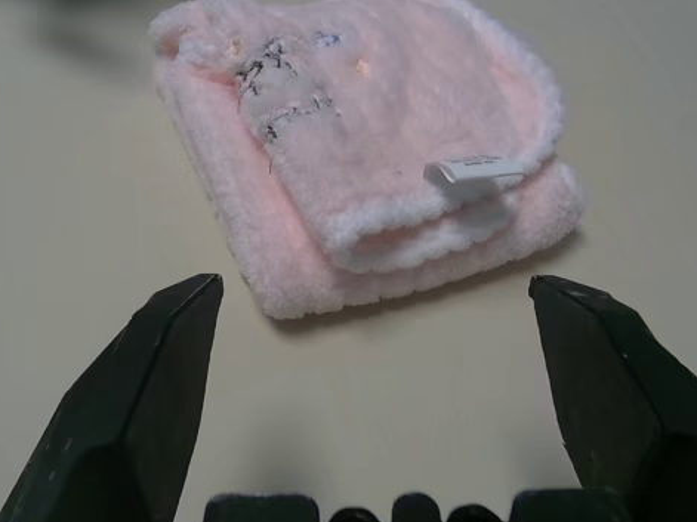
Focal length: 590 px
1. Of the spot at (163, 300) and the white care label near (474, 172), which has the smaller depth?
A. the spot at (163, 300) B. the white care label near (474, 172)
A.
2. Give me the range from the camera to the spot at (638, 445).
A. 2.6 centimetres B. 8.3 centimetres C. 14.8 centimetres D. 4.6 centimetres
B.
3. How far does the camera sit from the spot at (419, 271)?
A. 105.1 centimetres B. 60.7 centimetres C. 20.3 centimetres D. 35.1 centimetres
C.
